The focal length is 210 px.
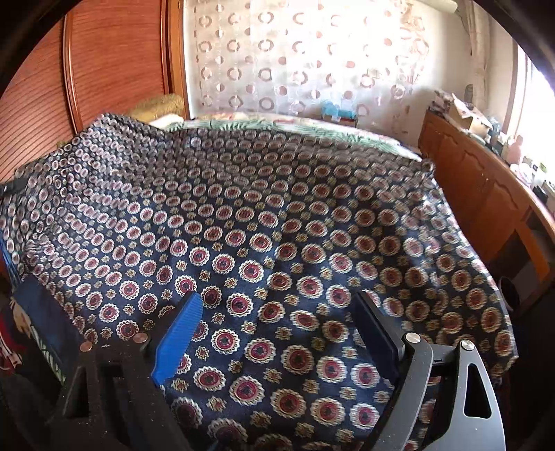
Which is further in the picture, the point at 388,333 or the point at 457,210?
the point at 457,210

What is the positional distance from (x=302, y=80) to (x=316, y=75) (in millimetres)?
138

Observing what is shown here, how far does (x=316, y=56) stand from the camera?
1352 millimetres

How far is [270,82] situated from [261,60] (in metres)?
0.245

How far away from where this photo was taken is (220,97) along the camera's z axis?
5.929ft

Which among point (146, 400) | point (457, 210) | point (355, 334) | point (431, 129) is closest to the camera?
point (146, 400)

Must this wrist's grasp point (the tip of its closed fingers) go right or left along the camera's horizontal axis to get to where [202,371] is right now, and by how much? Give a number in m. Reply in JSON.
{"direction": "left", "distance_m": 0.041}

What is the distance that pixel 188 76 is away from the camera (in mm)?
1671

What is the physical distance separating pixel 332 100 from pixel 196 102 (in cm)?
140.6

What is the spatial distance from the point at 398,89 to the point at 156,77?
1851mm

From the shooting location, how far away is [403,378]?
0.049 metres

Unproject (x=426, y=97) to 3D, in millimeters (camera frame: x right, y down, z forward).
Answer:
(1336, -1250, 1272)

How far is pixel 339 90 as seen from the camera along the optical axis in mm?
1532

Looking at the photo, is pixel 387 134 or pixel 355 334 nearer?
pixel 355 334

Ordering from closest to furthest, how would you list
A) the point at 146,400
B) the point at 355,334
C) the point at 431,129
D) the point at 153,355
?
the point at 146,400
the point at 153,355
the point at 355,334
the point at 431,129

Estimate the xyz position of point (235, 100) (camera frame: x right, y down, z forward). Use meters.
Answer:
(-0.411, -1.357, 1.807)

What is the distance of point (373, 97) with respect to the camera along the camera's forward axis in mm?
1473

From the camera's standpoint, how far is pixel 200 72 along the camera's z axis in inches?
63.94

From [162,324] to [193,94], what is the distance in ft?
8.140

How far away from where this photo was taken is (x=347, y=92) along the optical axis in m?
1.527

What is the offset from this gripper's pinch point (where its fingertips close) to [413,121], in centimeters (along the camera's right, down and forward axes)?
(125.6, -110.3, 135.4)

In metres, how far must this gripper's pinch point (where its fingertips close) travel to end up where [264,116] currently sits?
1.494

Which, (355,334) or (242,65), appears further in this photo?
(242,65)

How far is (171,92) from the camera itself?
3.389ft

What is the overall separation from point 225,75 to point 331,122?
1.133m

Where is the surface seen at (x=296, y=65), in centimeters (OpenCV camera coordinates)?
(17.4, -151.4, 145.0)

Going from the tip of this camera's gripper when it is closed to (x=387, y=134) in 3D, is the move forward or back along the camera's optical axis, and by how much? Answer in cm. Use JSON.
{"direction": "forward", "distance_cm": 152.2}
